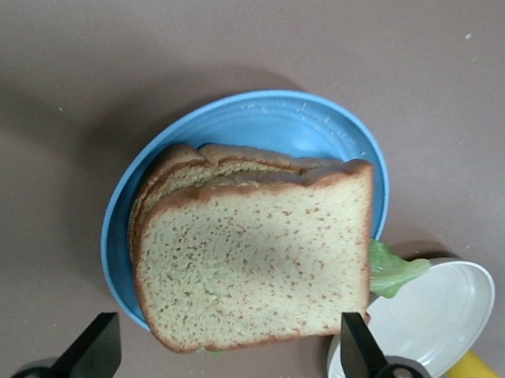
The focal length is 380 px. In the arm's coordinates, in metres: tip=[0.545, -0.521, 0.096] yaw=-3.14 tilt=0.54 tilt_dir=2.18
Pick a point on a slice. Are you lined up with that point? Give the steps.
Slice: at (253, 258)
Spot straight below the gripper: (212, 267)
Error right in the picture ≈ 0.022 m
Error up in the picture ≈ 0.000 m
Picture right, in the arm's axes = (cos(yaw), sin(yaw)) = (cos(-3.14), sin(-3.14)) = (-1.000, -0.002)
Picture up, in the arm's axes = (-sin(yaw), cos(yaw)) = (0.002, -1.000)
Move = error right × picture right + error up × picture up = 0.022 × (-1.000, -0.002) + 0.000 × (0.002, -1.000) = (-0.022, 0.000) m
Goal = tip + move = (0.545, -0.521) + (-0.022, 0.000) = (0.523, -0.521) m
Distance to move = √((-0.022)² + 0.000²) = 0.022 m
Lined up (within 0.02 m)? 0.022 ≥ 0.02, so no
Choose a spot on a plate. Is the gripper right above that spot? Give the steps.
Plate: at (297, 123)
Spot straight below the gripper: (212, 267)
Error right in the picture ≈ 0.074 m
Error up in the picture ≈ 0.046 m
Picture right, in the arm's axes = (cos(yaw), sin(yaw)) = (cos(-3.14), sin(-3.14)) = (-1.000, -0.002)
Picture up, in the arm's axes = (-sin(yaw), cos(yaw)) = (0.002, -1.000)
Move = error right × picture right + error up × picture up = 0.074 × (-1.000, -0.002) + 0.046 × (0.002, -1.000) = (-0.074, -0.046) m
Goal = tip + move = (0.545, -0.521) + (-0.074, -0.046) = (0.471, -0.567) m
Distance to move = √((-0.074)² + (-0.046)²) = 0.087 m
Lined up (within 0.02 m)? 0.087 ≥ 0.02, so no
